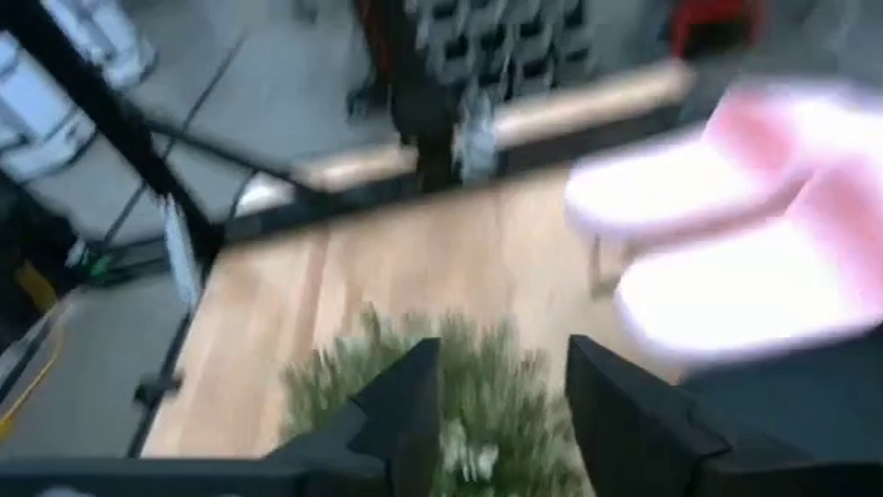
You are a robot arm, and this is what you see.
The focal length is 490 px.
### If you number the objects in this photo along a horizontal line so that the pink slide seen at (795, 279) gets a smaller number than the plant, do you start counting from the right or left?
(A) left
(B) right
B

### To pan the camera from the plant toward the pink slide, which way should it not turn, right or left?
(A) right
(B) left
B

